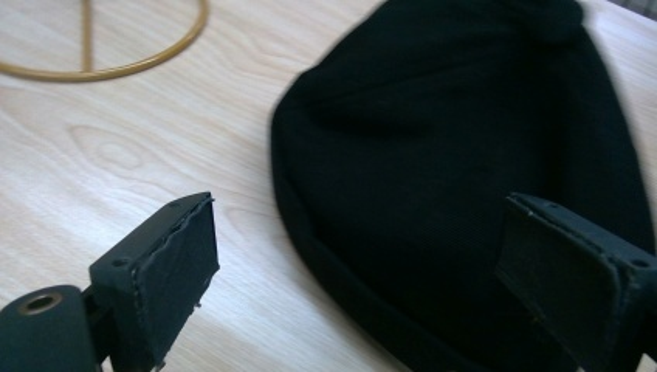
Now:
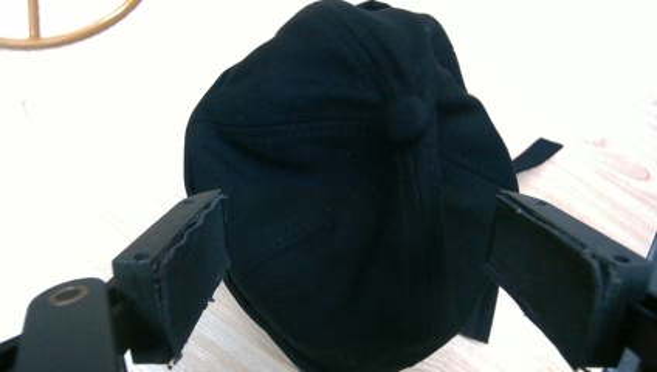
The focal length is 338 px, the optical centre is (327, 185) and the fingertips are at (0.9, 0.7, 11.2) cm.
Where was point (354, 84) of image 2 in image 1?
[477, 23]
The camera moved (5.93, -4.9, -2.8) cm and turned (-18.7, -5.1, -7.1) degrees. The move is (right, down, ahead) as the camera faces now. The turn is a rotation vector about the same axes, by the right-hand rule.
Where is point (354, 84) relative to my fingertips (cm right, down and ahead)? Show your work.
Match in image 1: (477, 23)
Lens distortion: small
With the camera's turn undone = (477, 23) rotated by (18.7, 5.1, 7.1) degrees = (593, -129)
Disparity in x = 593 - 354 = 239 px
Pixels from centre = 593 - 327 = 266 px
Depth = (focal length × move right - pixels from centre × move ahead) / disparity = (338 × 5.93 - 266 × (-2.8)) / 239 = (2004.34 - (-744.8)) / 239 = 2749.14 / 239 = 11.5 cm
Right of the camera = (x - centre x) × depth / focal length = (354 - 327) × 11.5 / 338 = 0.9 cm
Down from the camera = (y - centre y) × depth / focal length = (84 - 185) × 11.5 / 338 = -3.4 cm
Offset = (right, down, depth) - fingertips = (0.9, -3.4, 11.5) - (0.9, 0.7, 11.2) = (0.0, -4.1, 0.3) cm
Is that point where the fingertips would close? no
